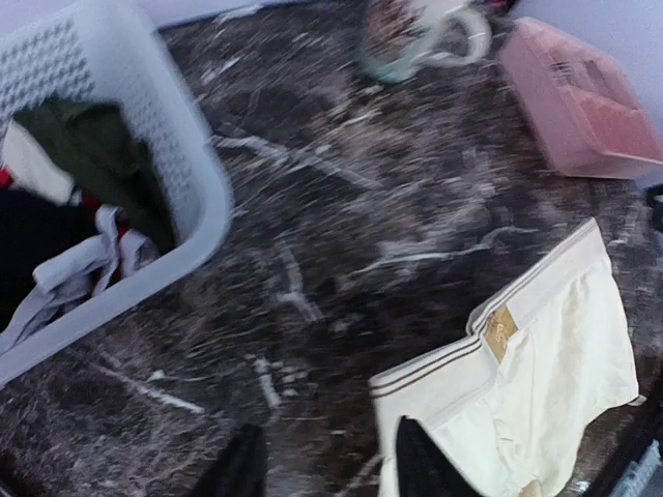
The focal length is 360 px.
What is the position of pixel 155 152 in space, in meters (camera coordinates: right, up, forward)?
(-0.117, 0.068, 0.224)

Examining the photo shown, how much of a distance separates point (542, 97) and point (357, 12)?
0.27 metres

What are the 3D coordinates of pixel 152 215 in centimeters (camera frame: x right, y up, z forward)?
(-11.4, 2.3, 22.0)

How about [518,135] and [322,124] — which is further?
[518,135]

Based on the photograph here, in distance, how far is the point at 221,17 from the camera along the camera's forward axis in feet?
1.16

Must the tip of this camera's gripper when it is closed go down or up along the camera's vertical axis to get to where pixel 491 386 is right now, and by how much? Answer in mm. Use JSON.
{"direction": "down", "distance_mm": 38}

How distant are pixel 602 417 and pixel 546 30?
1.794 ft

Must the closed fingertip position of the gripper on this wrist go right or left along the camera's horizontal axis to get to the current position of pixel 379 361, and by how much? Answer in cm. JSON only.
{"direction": "right", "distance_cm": 4.3}

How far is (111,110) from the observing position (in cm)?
24.4

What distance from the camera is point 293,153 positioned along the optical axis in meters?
0.31

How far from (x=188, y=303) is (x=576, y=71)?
61.9 centimetres

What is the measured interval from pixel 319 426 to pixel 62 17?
391mm

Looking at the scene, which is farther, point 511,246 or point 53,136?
point 511,246

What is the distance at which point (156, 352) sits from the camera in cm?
23.5

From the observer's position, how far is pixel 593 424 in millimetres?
297

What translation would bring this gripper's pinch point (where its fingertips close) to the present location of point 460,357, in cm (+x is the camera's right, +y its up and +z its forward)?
(7.8, -0.8, 9.7)

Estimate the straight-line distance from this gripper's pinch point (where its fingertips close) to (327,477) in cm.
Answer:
18.4

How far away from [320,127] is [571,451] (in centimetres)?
39.7

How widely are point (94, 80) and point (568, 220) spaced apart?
1.805 feet

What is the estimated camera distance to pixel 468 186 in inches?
13.73

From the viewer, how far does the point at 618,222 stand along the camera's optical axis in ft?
1.36

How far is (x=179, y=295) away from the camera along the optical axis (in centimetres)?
25.2

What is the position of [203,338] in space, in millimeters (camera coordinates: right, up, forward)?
(-87, -65, 247)

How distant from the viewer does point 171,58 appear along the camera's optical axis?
0.32m

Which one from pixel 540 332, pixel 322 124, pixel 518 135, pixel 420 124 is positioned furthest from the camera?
pixel 518 135

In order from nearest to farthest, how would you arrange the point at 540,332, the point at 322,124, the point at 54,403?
the point at 54,403, the point at 540,332, the point at 322,124

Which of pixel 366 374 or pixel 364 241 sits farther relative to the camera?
pixel 364 241
